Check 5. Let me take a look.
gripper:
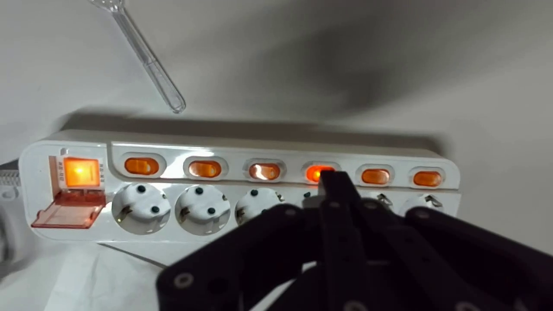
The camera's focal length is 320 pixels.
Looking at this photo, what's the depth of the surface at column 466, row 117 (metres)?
0.271
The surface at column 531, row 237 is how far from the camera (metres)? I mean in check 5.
0.316
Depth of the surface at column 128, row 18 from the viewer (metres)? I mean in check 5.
0.219
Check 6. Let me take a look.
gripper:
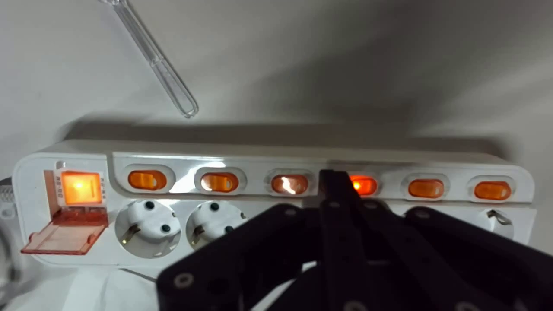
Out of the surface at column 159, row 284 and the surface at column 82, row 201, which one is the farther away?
surface at column 82, row 201
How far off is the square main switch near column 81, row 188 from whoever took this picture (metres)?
0.186
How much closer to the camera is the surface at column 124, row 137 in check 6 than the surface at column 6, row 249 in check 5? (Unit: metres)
0.044
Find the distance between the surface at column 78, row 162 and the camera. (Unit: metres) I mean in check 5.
0.209
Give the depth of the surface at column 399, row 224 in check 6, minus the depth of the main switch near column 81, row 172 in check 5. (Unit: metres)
-0.104
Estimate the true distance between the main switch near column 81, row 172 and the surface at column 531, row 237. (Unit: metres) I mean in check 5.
0.404
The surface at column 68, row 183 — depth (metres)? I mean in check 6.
0.185
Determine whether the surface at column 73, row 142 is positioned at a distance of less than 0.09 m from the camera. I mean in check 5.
No.
